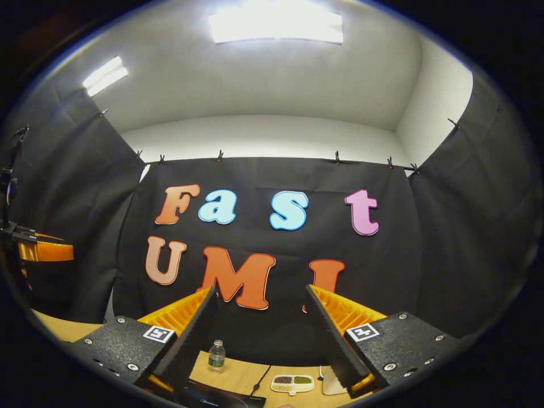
Estimate how far the spot at pixel (x=368, y=280) lies from the spot at pixel (x=114, y=284) in the physical scene.
A: 128.6 cm
B: 258.5 cm
C: 64.0 cm
Answer: A: 128.6 cm
What margin of depth does the spot at pixel (x=272, y=183) have over the spot at pixel (x=301, y=281)?
A: 24.8 cm
B: 44.1 cm
Answer: A: 24.8 cm
Estimate the distance that separates the spot at pixel (x=301, y=281) and the spot at pixel (x=340, y=250).
A: 10.8 cm
B: 5.3 cm
C: 2.6 cm
D: 22.2 cm
Answer: D: 22.2 cm
